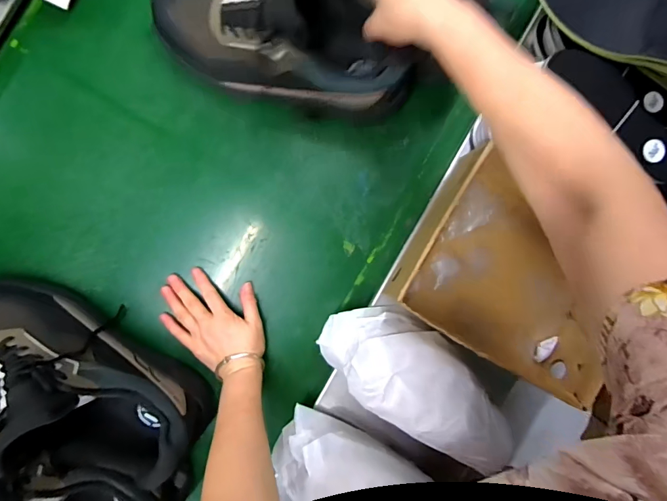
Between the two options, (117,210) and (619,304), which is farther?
(117,210)

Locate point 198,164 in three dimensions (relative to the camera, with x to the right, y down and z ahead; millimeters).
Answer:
(-177, -113, 520)

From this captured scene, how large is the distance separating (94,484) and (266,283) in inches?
11.38

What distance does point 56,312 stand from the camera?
17.94 inches

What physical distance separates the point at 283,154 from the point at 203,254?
6.70 inches

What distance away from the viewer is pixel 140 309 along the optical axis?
1.704 feet

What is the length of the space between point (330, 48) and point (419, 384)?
409mm

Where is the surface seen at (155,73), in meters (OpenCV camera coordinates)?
(-0.226, -0.224, 0.502)

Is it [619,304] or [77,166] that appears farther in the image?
[77,166]

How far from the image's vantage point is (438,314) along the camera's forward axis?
54.6cm

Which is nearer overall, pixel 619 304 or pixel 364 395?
pixel 619 304

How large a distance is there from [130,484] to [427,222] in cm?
46.0

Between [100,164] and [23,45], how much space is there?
0.174 m

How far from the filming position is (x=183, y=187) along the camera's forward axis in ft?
1.709

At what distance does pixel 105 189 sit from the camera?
504 millimetres

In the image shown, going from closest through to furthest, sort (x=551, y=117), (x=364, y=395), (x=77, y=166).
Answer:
(x=551, y=117), (x=364, y=395), (x=77, y=166)

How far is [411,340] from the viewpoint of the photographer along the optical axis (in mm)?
458

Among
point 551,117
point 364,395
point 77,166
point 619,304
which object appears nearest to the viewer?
point 619,304

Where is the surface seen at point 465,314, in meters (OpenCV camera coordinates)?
(0.179, 0.087, 0.539)

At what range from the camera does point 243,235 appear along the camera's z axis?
0.534 meters

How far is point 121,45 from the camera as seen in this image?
502 millimetres

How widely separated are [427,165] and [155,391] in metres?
0.445

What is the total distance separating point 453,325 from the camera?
55.1cm
